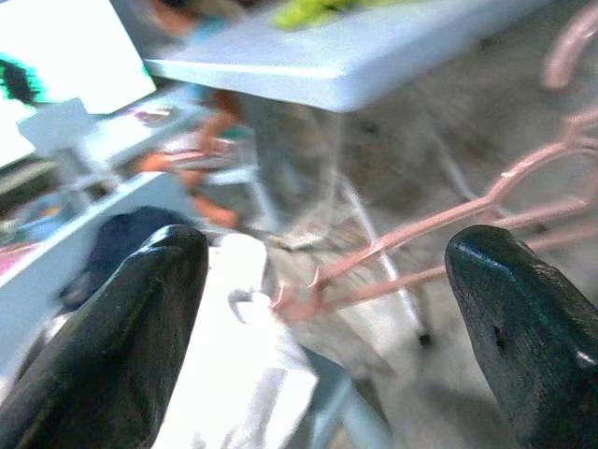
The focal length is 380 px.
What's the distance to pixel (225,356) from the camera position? 322 mm
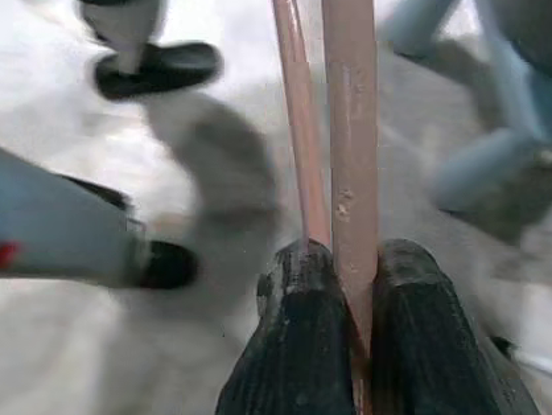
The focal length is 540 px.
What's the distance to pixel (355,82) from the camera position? 76 mm
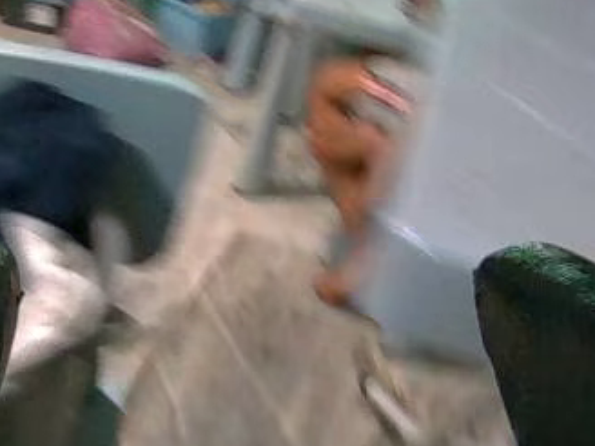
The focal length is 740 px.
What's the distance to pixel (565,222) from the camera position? 322 mm
